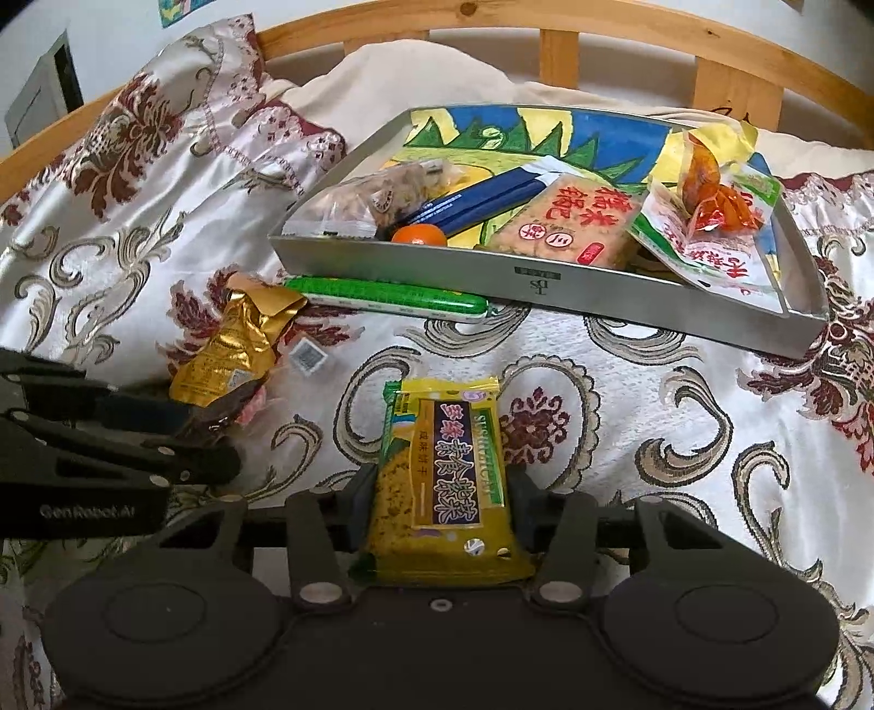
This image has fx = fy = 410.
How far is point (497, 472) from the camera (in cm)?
13.5
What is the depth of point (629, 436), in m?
0.164
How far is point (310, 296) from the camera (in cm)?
25.1
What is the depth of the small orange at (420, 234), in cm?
23.8
